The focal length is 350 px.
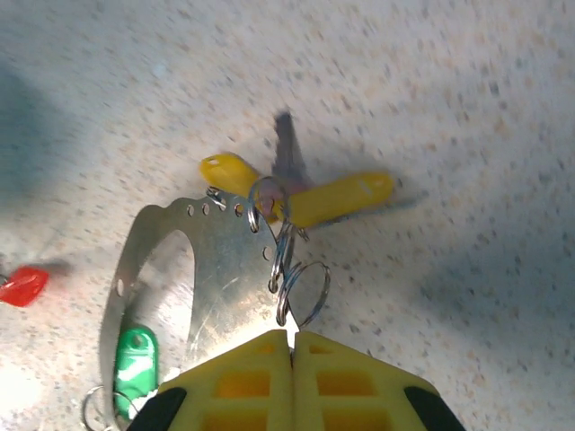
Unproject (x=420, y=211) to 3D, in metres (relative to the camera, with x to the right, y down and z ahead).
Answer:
(0.054, -0.003, 0.145)

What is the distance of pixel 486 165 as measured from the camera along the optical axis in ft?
0.45

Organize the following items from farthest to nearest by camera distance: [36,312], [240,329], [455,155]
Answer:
1. [36,312]
2. [455,155]
3. [240,329]

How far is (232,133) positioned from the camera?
0.577 feet

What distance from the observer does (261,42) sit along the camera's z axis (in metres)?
0.17

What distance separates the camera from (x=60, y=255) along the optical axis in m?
0.21

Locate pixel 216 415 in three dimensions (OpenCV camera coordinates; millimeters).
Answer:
(-12, 33, 59)

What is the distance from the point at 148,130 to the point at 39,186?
87 mm

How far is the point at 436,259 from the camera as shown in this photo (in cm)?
14.2

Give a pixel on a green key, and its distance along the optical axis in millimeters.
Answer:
(135, 359), 181 millimeters

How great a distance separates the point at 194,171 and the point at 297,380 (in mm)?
137

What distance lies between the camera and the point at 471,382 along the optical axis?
0.14 meters

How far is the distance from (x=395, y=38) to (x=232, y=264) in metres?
0.12

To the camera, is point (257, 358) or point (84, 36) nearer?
point (257, 358)

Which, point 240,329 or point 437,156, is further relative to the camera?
point 437,156

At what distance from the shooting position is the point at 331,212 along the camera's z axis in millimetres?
149

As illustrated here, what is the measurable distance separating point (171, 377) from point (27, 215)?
0.14 m

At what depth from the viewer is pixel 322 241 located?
0.16 meters
